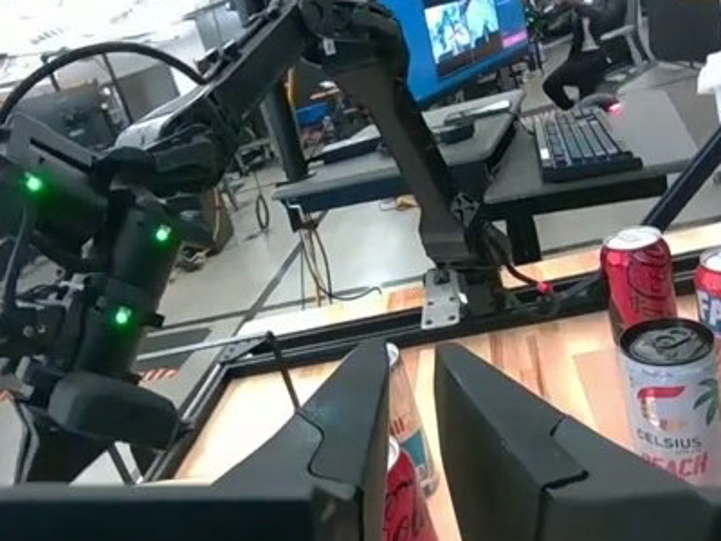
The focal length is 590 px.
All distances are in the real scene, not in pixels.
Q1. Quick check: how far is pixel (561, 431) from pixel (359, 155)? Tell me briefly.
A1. Roughly 1.24 m.

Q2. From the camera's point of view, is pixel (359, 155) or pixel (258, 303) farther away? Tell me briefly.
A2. Pixel (258, 303) is the farther one.

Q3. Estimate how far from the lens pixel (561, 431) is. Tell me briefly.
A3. Its depth is about 0.07 m.

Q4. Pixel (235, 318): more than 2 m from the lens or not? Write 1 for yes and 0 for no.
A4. 1

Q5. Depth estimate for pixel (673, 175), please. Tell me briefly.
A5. Approximately 0.91 m.

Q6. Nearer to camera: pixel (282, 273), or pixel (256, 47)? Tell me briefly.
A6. The closer one is pixel (256, 47).

